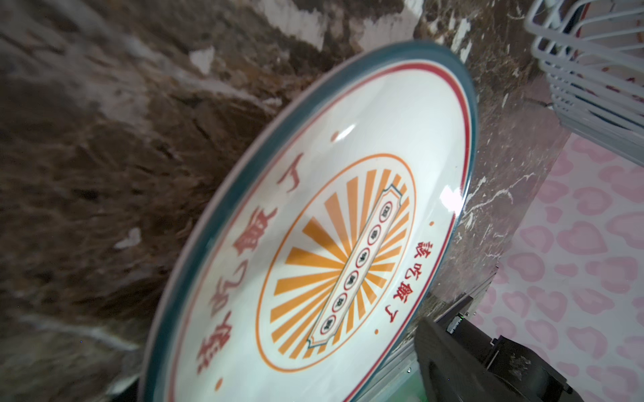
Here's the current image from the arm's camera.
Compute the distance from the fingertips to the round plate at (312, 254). roughly 2.8 cm
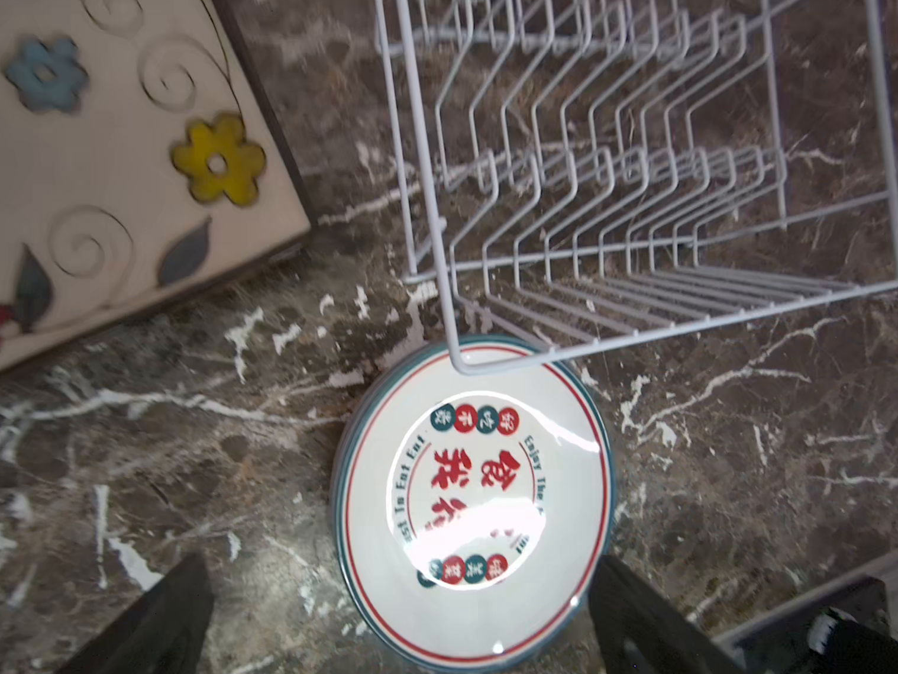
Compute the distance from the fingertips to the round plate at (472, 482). roughly 18.8 cm
